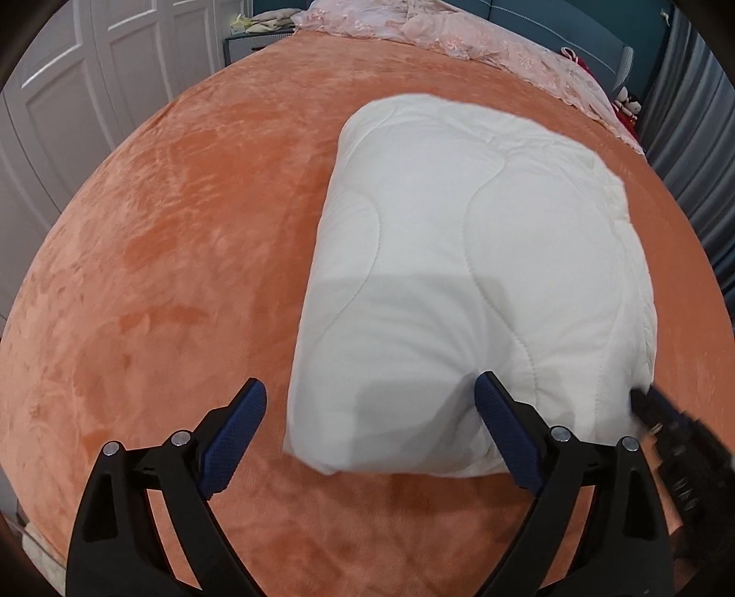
Prompt: Checking: how far is point <370, 127> from my camera right now? Answer in a sentence.
Response: From where the picture was taken, point <370, 127> is about 18.4 centimetres away.

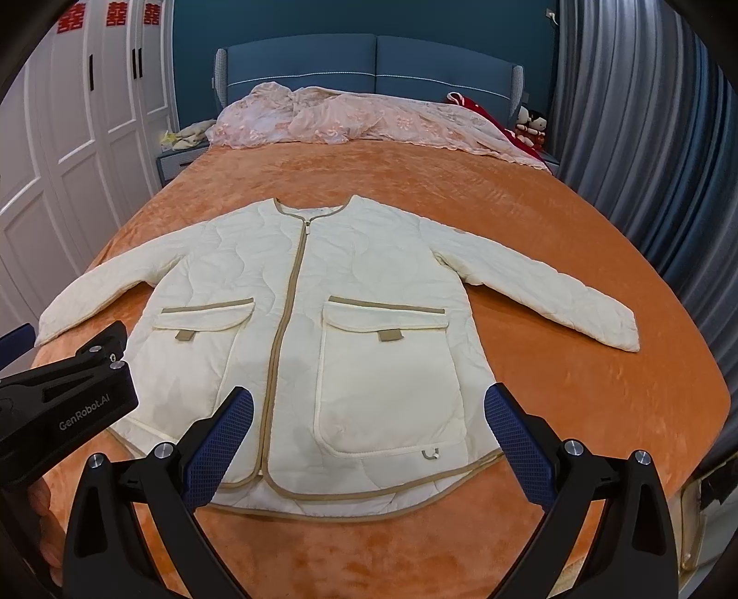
Prompt: Checking: how far is point <509, 349> from my camera right now? Answer in a sentence.
Response: From where the picture was taken, point <509, 349> is about 37.2 centimetres away.

